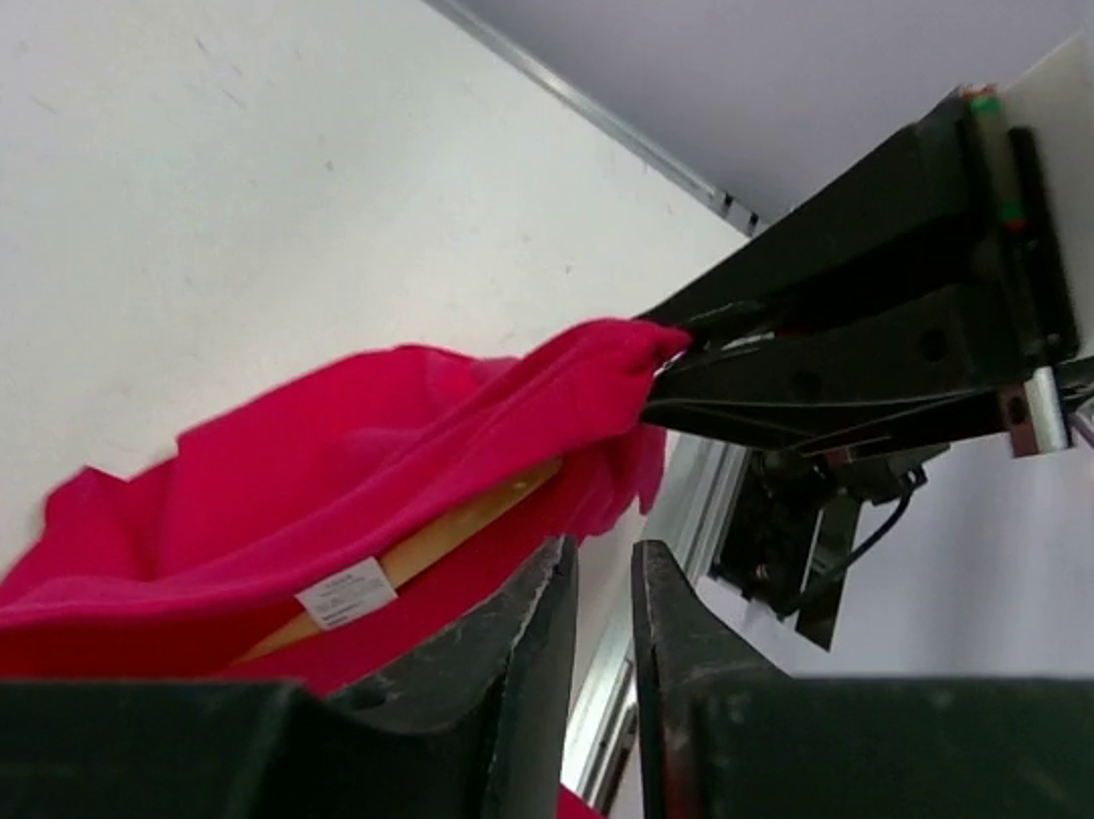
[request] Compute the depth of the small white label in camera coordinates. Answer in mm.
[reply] ~232 millimeters
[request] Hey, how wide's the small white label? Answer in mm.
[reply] ~25 millimeters
